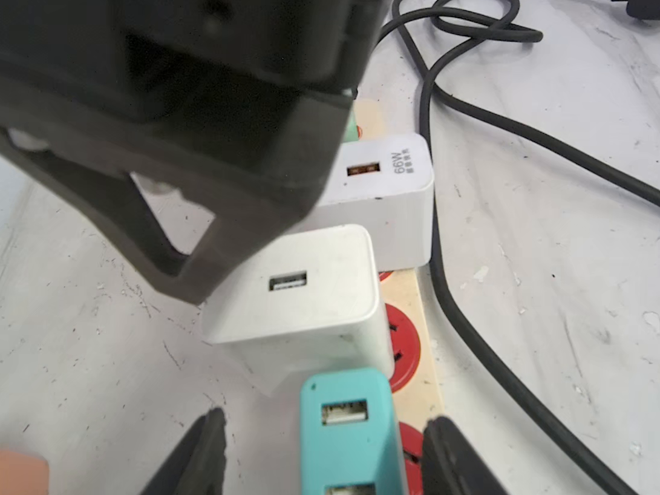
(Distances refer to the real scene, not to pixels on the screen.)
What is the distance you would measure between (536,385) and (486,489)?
12.2 centimetres

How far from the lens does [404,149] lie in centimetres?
15.2

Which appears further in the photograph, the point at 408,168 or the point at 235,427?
the point at 235,427

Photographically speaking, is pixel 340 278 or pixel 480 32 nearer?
pixel 340 278

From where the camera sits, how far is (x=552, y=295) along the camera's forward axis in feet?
0.646

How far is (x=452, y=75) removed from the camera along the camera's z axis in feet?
0.976

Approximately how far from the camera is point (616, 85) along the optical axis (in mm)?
263

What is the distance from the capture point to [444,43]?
0.322 m

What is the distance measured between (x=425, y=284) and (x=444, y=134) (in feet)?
0.350

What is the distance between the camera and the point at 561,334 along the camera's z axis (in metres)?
0.187

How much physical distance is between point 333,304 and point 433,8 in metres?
0.296

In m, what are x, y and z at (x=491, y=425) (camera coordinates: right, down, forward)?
(0.066, 0.067, 0.174)

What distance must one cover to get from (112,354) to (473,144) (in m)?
0.239

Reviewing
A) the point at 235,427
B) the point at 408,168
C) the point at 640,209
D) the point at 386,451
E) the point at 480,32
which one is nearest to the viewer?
the point at 386,451

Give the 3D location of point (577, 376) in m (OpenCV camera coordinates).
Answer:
(0.104, 0.050, 0.177)

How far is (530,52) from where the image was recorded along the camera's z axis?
0.971ft

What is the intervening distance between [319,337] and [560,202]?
17.2 cm

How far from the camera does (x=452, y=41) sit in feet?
1.054

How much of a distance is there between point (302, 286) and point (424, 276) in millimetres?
107

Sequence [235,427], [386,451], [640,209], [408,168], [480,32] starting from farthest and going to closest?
[480,32], [640,209], [235,427], [408,168], [386,451]

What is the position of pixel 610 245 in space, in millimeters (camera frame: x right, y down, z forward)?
(140, -2, 205)

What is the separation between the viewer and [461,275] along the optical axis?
21.1 centimetres

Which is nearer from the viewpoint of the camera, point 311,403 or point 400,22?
point 311,403
